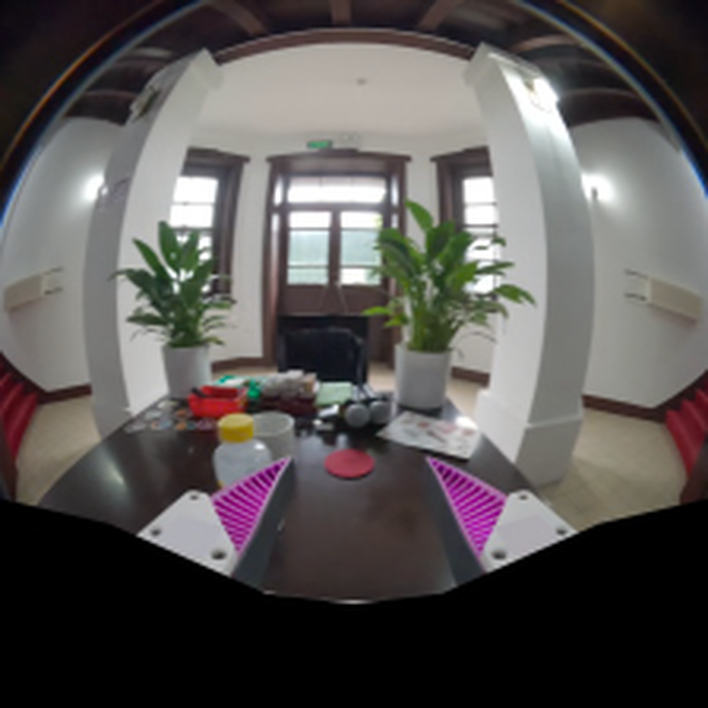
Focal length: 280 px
Estimate the camera's range to the dark table @ (349, 538). In cm, please. Digits only. -> 29.5
Can the camera see the white pillar right now? -> Yes.
Which is at a greater distance from the camera, the point at (298, 213) or the point at (311, 320)? -> point at (298, 213)
Give a pixel on the dark wooden door, and its distance along the optical axis in cm. -> (333, 238), 356.8 cm
Estimate the camera's range to the small red disc. In cm, please. Digits only. -> 46.4
